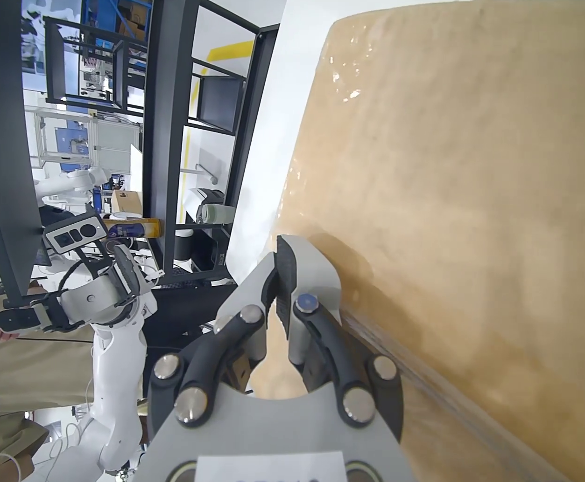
[INFO] deeper object, the spot at (308,9) vs the spot at (426,136): spot at (308,9)
[INFO] the spot at (378,31) depth estimate (cm): 7.9
[INFO] the spot at (285,127) camera distance (cm): 37.1
[INFO] front-most of the spot at (338,329), the spot at (74,464): spot at (338,329)
[INFO] true distance the spot at (285,127) to the spot at (426,136) (cm): 34.4
[INFO] the spot at (338,329) to the spot at (74,464) dist (cm): 54.8
[INFO] lens-to-spot at (396,35) distance (cm): 7.4
